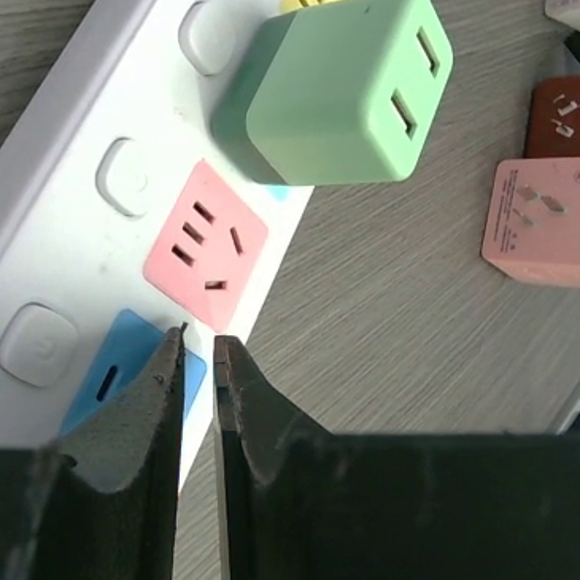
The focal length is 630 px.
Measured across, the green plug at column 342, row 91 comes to 58 mm.
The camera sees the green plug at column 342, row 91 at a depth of 130 mm.
